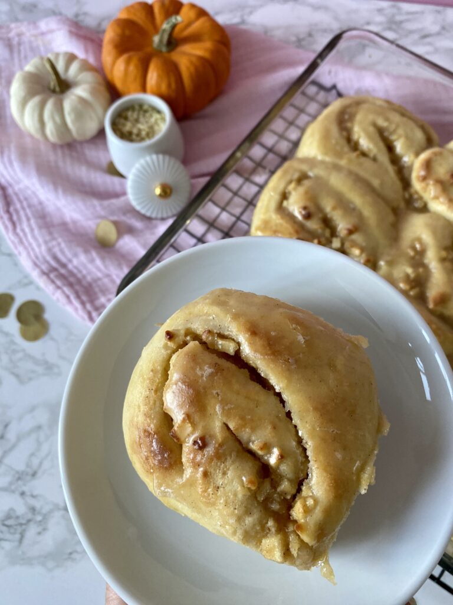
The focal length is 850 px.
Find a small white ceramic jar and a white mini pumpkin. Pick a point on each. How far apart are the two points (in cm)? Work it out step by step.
Small white ceramic jar: at (143, 148), depth: about 60.8 cm
White mini pumpkin: at (59, 98), depth: about 63.8 cm
Difference across the image: about 7.8 cm
Depth difference = 63.8 - 60.8 = 3.0 cm
Straight-line distance = sqrt(difference across the image^2 + depth difference^2) = sqrt(7.8^2 + 3.0^2) = 8.4 cm
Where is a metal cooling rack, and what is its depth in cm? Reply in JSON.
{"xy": [251, 174], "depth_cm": 60.8}
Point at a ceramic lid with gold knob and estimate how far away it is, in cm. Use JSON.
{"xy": [158, 186], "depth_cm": 61.0}
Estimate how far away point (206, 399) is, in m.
0.412
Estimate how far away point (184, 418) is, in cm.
41.2
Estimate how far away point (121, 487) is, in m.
0.447
